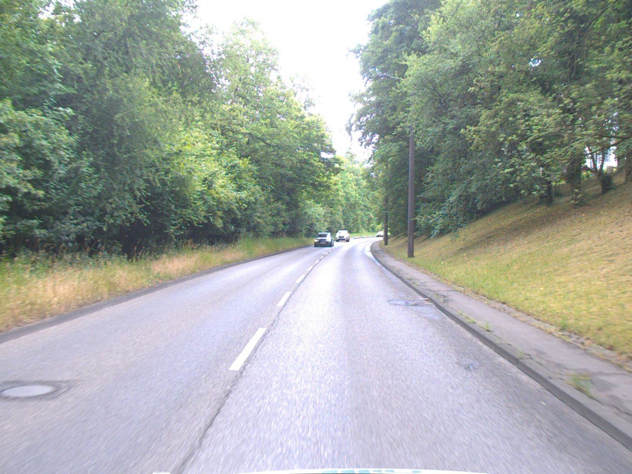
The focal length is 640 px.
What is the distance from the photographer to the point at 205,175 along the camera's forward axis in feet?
76.3

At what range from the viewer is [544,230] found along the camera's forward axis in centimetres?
2199

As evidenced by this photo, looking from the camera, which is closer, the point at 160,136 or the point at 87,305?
the point at 87,305

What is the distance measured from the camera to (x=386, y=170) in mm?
57026

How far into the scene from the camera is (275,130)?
153ft

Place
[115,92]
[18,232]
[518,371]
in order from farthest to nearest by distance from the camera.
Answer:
[115,92] → [18,232] → [518,371]

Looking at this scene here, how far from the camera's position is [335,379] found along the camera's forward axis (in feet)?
22.1

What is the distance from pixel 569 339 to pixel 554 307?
2215 mm

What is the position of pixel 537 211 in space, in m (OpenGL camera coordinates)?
(9.97, 1.08, -28.38)

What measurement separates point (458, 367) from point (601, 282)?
5505mm

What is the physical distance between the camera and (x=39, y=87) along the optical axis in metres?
15.0

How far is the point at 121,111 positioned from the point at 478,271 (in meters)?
10.4

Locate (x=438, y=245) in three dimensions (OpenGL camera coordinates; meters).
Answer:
(6.57, -0.43, -33.92)

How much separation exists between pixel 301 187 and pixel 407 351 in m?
58.6

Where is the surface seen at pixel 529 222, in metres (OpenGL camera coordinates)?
(8.79, 0.57, -25.91)

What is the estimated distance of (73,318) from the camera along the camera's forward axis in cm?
1083

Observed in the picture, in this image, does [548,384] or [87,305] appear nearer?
[548,384]

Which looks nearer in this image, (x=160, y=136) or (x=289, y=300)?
(x=289, y=300)

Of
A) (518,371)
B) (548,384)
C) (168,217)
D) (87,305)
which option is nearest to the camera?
(548,384)

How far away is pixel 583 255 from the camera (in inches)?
567

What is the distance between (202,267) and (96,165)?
725cm

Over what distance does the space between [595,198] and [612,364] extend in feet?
62.7

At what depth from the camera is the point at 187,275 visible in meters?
19.8
